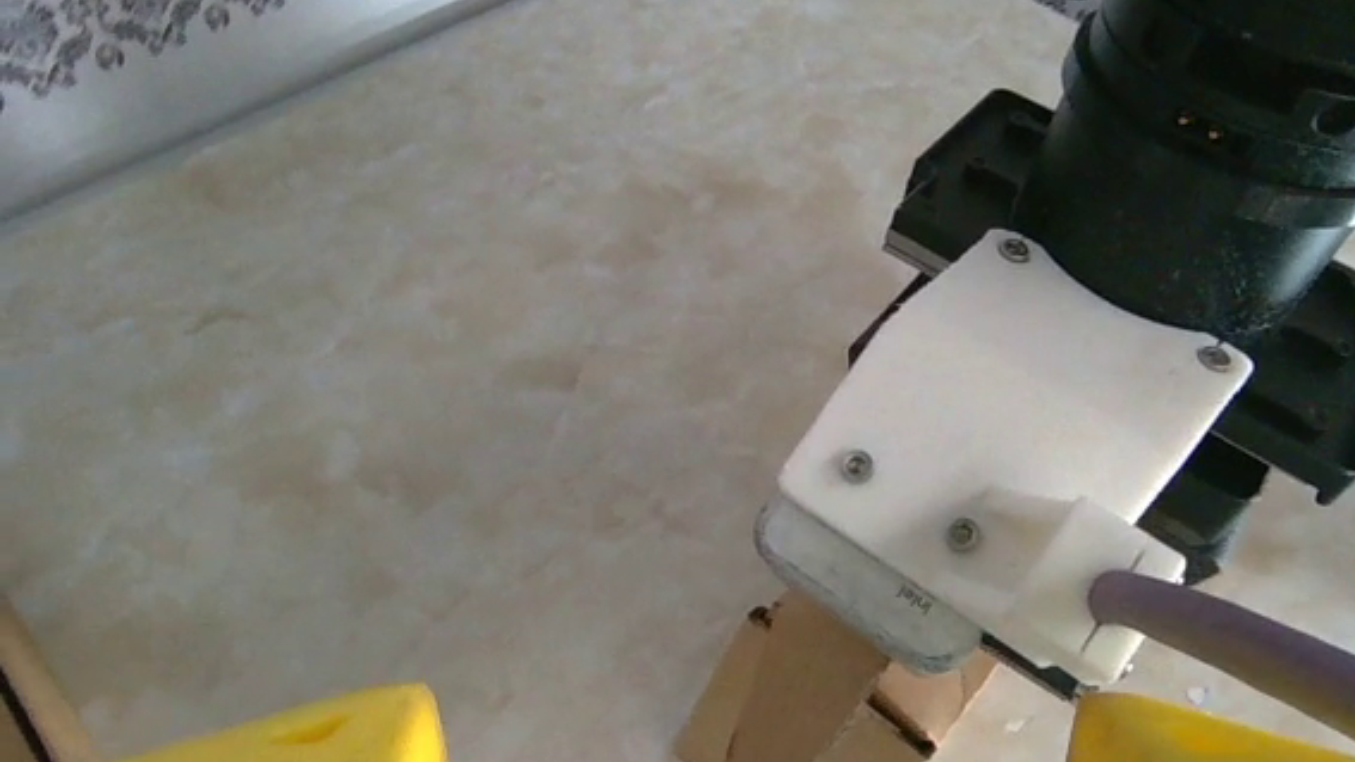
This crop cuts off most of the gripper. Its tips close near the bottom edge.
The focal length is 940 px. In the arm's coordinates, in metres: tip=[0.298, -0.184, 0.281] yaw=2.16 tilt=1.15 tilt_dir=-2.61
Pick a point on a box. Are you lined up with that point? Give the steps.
Box: pixel (44, 744)
Where the gripper would land if lowered vertically: below the picture
Offset right in the picture ≈ -0.219 m
Offset up in the picture ≈ 0.078 m
Picture right, in the arm's axes = (cos(yaw), sin(yaw)) = (cos(2.16), sin(2.16)) = (-0.556, 0.831)
Picture up, in the arm's axes = (-sin(yaw), cos(yaw)) = (-0.831, -0.556)
Move = offset right × picture right + offset up × picture up = -0.219 × (-0.556, 0.831) + 0.078 × (-0.831, -0.556) = (0.057, -0.225) m
Target = tip + move = (0.298, -0.184) + (0.057, -0.225) = (0.355, -0.409) m
Length of the move = √(0.057² + (-0.225)²) = 0.232 m
Lined up (within 0.02 m)? 0.232 ≥ 0.02, so no
